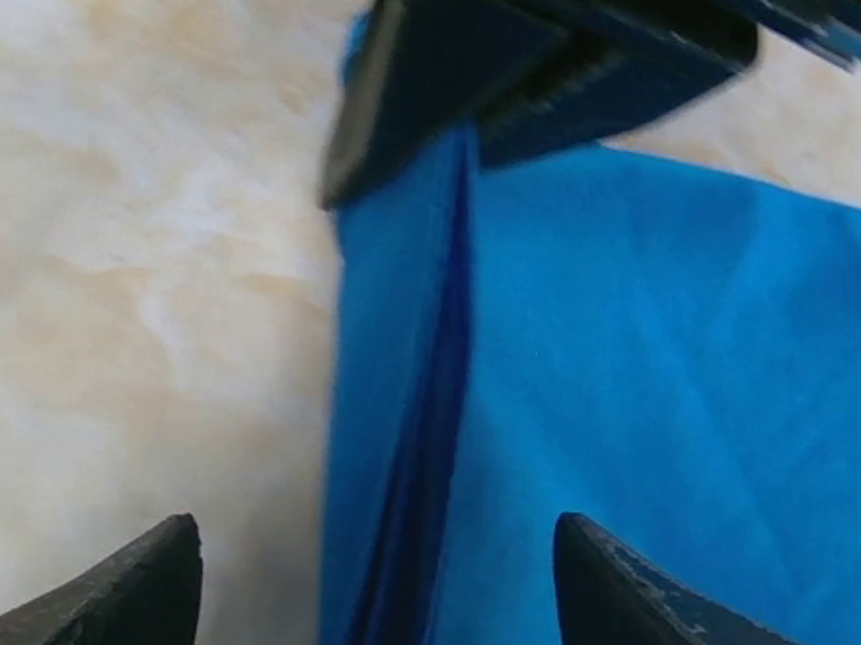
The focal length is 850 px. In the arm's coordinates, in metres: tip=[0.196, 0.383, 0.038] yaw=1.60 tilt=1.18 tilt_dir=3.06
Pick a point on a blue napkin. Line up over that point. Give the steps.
Blue napkin: pixel (743, 451)
Going straight down, the gripper lands at: (377, 533)
Gap right in the picture ≈ 0.096 m
Gap up in the picture ≈ 0.027 m
Picture right, in the arm's axes = (cos(yaw), sin(yaw)) = (cos(1.60), sin(1.60)) = (-0.029, 1.000)
Picture up, in the arm's axes = (-sin(yaw), cos(yaw)) = (-1.000, -0.029)
Move = gap right × picture right + gap up × picture up = 0.096 × (-0.029, 1.000) + 0.027 × (-1.000, -0.029) = (-0.030, 0.095) m
Goal = tip + move = (0.196, 0.383) + (-0.030, 0.095) = (0.166, 0.478) m
Length of the move = √((-0.030)² + 0.095²) = 0.100 m
Lined up to begin with (within 0.02 m)? 0.100 ≥ 0.02, so no
